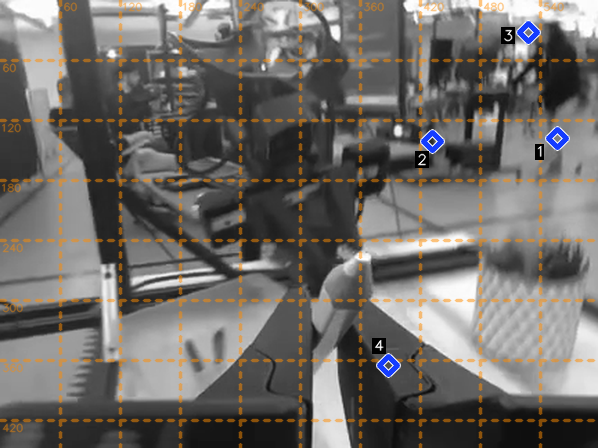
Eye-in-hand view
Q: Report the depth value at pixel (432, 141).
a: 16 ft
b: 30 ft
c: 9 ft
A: a
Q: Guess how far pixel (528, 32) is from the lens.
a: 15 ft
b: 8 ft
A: a
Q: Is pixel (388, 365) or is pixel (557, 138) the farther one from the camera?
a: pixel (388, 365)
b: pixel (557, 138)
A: b
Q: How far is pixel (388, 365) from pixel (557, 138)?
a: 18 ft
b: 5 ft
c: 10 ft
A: a
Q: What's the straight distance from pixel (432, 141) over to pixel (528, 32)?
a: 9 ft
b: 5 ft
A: b
